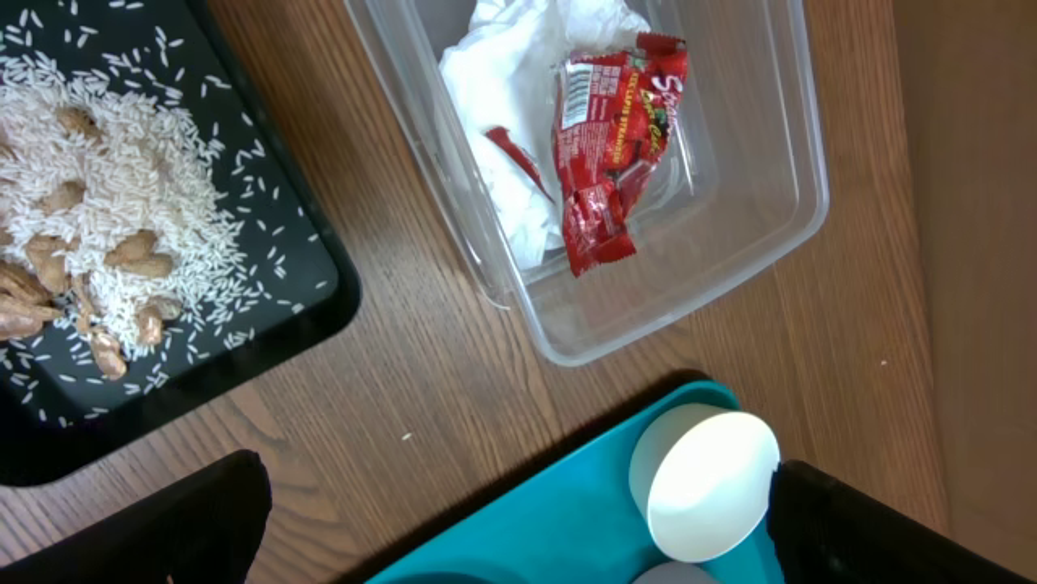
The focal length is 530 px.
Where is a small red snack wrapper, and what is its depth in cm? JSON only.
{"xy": [621, 90], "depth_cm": 26.8}
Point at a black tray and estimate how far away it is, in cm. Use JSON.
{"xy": [99, 414], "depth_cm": 27.4}
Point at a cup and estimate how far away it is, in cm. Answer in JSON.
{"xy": [704, 463], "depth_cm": 37.9}
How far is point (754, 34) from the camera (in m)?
0.29
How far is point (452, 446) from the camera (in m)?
0.35
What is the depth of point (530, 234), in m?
0.32
